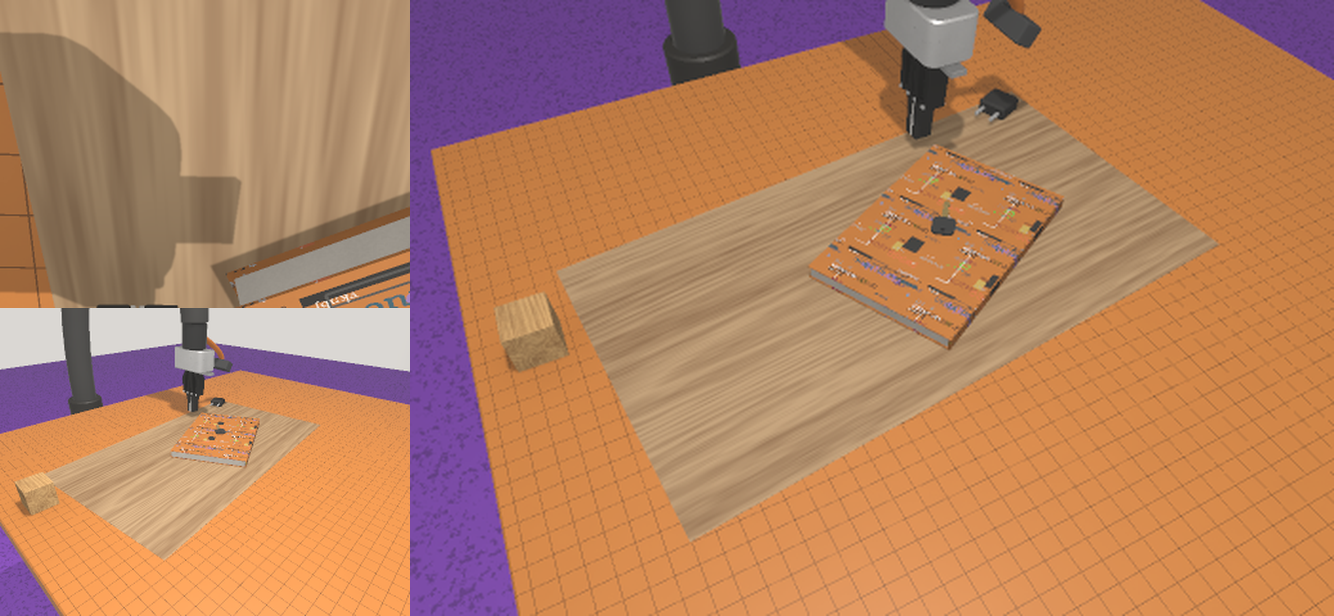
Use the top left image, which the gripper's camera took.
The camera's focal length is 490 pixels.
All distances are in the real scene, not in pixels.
point (x=272, y=53) / point (x=14, y=13) distance ... 53 mm
point (x=28, y=158) camera depth ... 112 mm
point (x=28, y=158)–point (x=134, y=93) distance ... 30 mm
more distant of point (x=14, y=13) / point (x=359, y=137) ... Point (x=359, y=137)
Distance (point (x=22, y=214), point (x=359, y=137)) ... 82 mm
